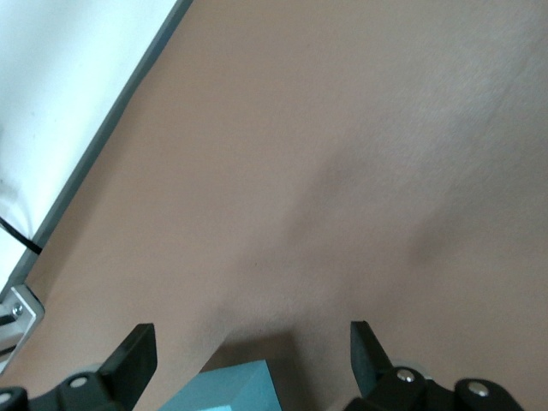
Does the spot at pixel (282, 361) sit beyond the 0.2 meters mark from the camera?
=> Yep
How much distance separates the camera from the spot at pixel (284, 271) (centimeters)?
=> 23.5 centimeters
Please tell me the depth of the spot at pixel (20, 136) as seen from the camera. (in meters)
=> 0.324 meters
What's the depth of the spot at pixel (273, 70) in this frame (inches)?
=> 9.3 inches
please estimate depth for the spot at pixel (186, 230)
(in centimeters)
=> 25.9 centimeters
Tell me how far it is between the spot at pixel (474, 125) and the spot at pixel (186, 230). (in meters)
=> 0.211 meters
